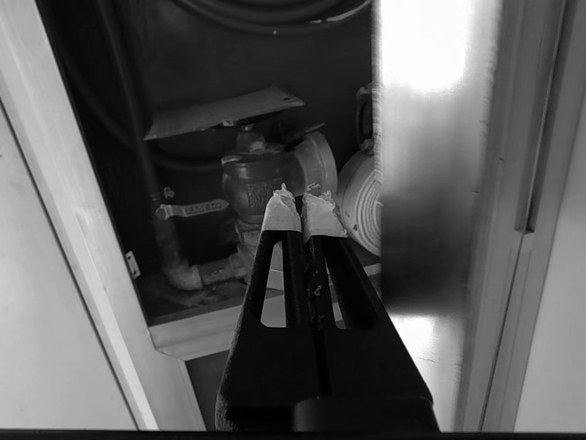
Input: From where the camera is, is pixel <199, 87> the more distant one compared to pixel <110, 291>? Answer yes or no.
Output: Yes
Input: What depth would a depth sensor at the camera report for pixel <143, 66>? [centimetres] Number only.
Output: 55.0
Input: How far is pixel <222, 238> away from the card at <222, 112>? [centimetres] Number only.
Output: 22.5
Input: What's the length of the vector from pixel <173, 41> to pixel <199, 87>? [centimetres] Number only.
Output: 7.1
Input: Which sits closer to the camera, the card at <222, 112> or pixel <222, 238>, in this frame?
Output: card at <222, 112>
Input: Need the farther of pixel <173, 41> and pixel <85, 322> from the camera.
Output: pixel <85, 322>
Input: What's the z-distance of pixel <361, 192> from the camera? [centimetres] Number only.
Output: 59.1
